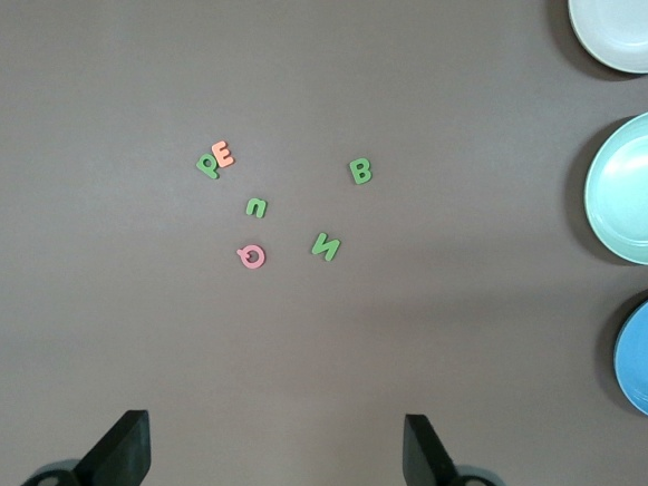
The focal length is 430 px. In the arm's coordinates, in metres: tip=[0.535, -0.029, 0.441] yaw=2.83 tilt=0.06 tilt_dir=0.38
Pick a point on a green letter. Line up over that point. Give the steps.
Green letter: pixel (321, 245)
Spot straight below the gripper: (311, 277)
Offset right in the image ≈ 0.015 m
Offset up in the image ≈ 0.045 m
Image right, in the arm's axes = (cos(yaw), sin(yaw)) = (cos(2.83), sin(2.83)) = (-0.952, 0.307)
Image up, in the arm's axes = (-sin(yaw), cos(yaw)) = (-0.307, -0.952)
Move = offset right × image right + offset up × image up = 0.015 × (-0.952, 0.307) + 0.045 × (-0.307, -0.952) = (-0.028, -0.038) m
Target = tip + move = (0.535, -0.029) + (-0.028, -0.038) = (0.507, -0.067) m
Length of the move = √((-0.028)² + (-0.038)²) = 0.047 m
Lined up before moving (within 0.02 m)? 0.047 ≥ 0.02, so no
